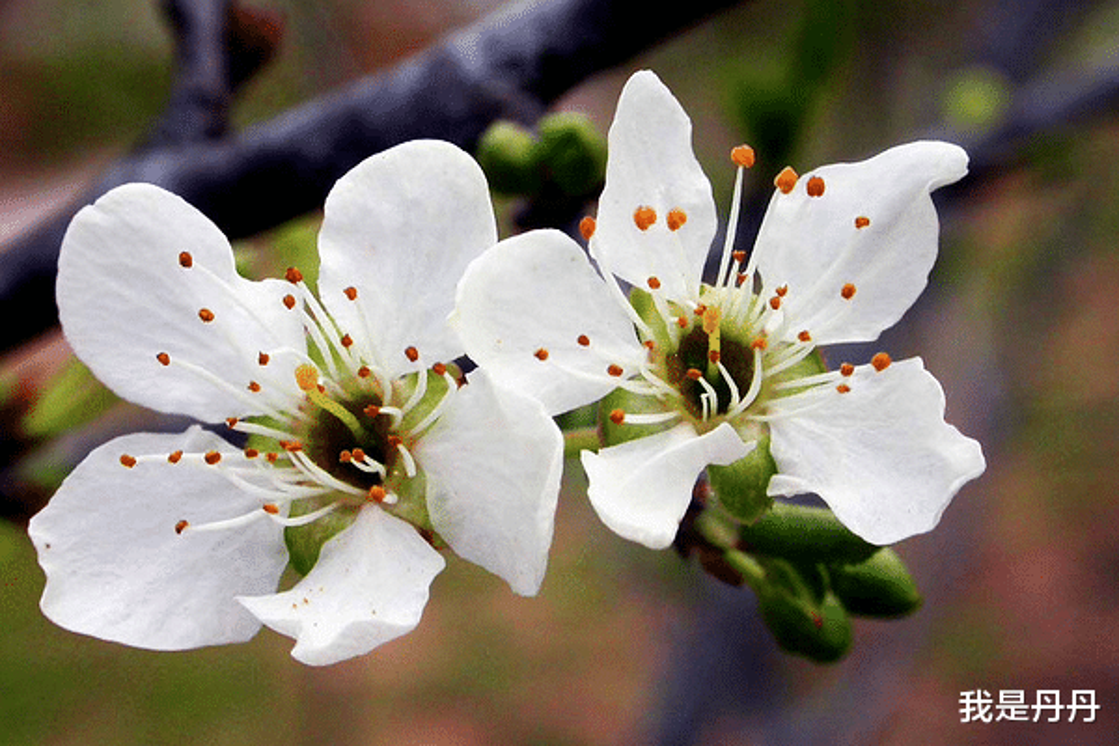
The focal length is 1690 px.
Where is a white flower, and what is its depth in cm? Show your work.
Location: (732, 332)
Edge pixels: (478, 262), (978, 444)
Size in pixels = sqrt((978 - 478)^2 + (444 - 262)^2) = 532 px
True size: about 2.2 cm
Depth = focal length * true size / size in pixels = 1690 * 2.2 / 532 = 7.0 cm
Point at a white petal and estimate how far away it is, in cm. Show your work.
Location: (146, 549)
Edge pixels: (30, 524), (280, 573)
Size in pixels = sqrt((280 - 30)^2 + (573 - 524)^2) = 255 px
True size: about 1.1 cm
Depth = focal length * true size / size in pixels = 1690 * 1.1 / 255 = 7.3 cm
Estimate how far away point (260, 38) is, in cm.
9.5
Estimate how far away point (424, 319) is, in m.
0.07
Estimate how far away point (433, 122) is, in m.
0.09
